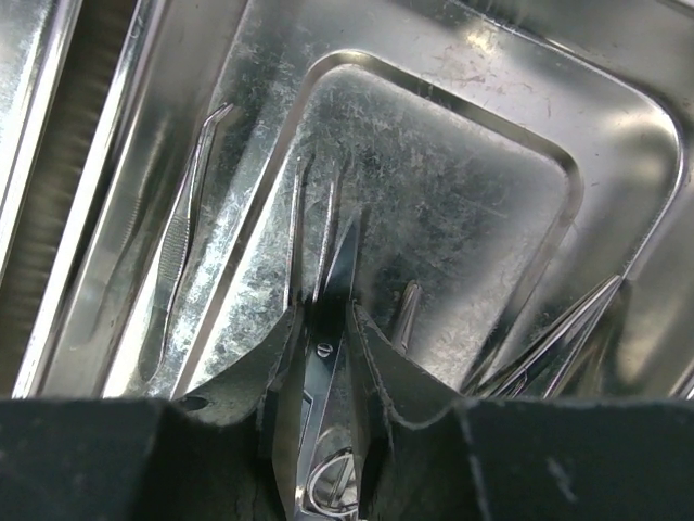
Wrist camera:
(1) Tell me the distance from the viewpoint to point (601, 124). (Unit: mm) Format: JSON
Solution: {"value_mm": 148}
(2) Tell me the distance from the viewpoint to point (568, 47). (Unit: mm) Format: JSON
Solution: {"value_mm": 145}
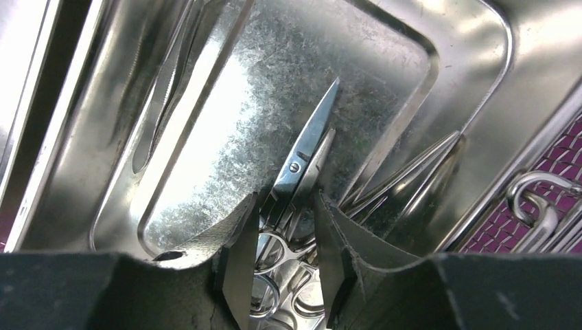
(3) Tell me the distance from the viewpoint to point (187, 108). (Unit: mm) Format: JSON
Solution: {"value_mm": 152}
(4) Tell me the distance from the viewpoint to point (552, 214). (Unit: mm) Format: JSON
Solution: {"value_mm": 91}
